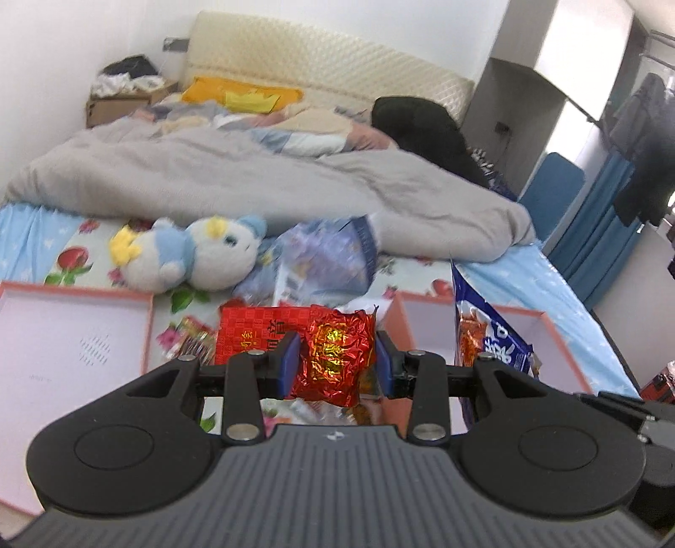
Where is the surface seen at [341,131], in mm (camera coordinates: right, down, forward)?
(15, -464, 1035)

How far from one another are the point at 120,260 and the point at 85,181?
0.295 meters

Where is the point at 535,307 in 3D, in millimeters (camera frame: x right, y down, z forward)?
(525, 113, 711)

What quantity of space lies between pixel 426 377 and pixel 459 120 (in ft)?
7.288

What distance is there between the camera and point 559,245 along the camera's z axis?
2.172 m

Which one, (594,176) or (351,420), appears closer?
(351,420)

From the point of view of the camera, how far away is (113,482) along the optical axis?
0.036m

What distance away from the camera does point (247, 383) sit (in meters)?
0.080

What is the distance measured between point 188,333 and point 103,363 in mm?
138

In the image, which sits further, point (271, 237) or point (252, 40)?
point (252, 40)

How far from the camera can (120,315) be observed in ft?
1.280

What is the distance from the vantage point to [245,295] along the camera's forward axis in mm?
482

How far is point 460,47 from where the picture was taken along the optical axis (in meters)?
1.599

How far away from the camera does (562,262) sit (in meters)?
2.129

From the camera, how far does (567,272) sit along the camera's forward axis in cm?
207.2

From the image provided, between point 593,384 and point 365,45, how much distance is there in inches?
76.22

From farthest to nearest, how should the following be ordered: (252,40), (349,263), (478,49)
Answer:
(478,49) > (252,40) > (349,263)

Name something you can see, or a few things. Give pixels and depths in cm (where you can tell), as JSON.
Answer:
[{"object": "headboard", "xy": [338, 59], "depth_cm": 157.5}, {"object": "flat red pack", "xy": [257, 333]}, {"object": "red foil packet", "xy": [336, 358], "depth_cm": 14.3}, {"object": "flowered sheet", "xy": [76, 236], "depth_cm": 47.2}, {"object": "grey blanket", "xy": [253, 169], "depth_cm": 73.3}, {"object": "plush toy", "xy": [190, 257], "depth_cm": 43.8}]
